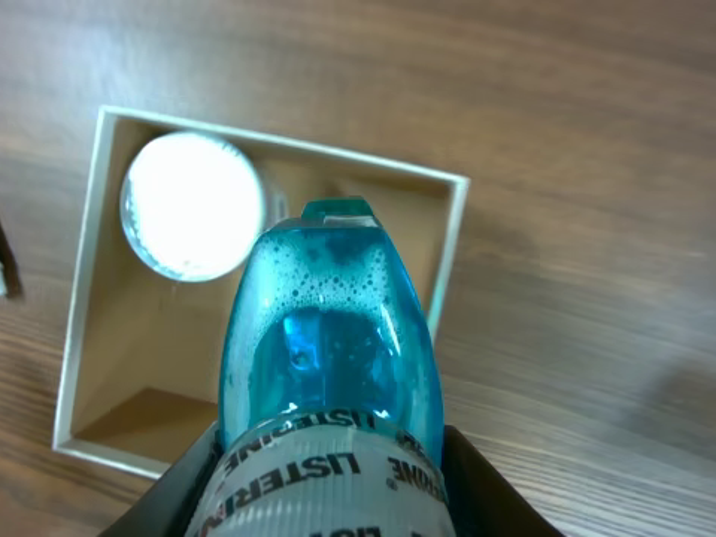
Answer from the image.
> distance from camera to the spot at pixel <691, 230>? Answer in centimetres. Reply in plain English.
Seen from the camera, the spot at pixel <691, 230> lies at a depth of 32.1 centimetres.
> distance from the spot at pixel <561, 149> to the spot at pixel <143, 285>? Answer in centimetres. Reply in plain English.
Straight-line distance, the spot at pixel <561, 149> to the spot at pixel <143, 285>: 28.7 centimetres.
> Estimate the real-world distance between the spot at pixel <416, 242> and the spot at pixel <637, 60>. Answer in centimetres. Reply in plain English.
A straight line from the spot at pixel <416, 242> to the spot at pixel <637, 60> would be 18.3 centimetres long.
> Report the depth value at the spot at pixel <637, 60>. Answer in centimetres. Reply in plain English.
The spot at pixel <637, 60> appears at a camera distance of 31.4 centimetres.
> From the spot at pixel <691, 230>, how far is the spot at pixel <633, 308>? Answer in centimetres. Reply in plain English.
Straight-line distance, the spot at pixel <691, 230> to the spot at pixel <633, 308>: 6.2 centimetres.
> What depth would a depth sensor at the camera report for the spot at pixel <633, 308>? Answer in centimetres. Reply in plain English.
The depth of the spot at pixel <633, 308> is 32.8 centimetres.
> Camera-to-spot at pixel <416, 242> range? Answer in centimetres. Reply in plain English.
The z-distance from the camera to the spot at pixel <416, 242> is 33.2 centimetres.
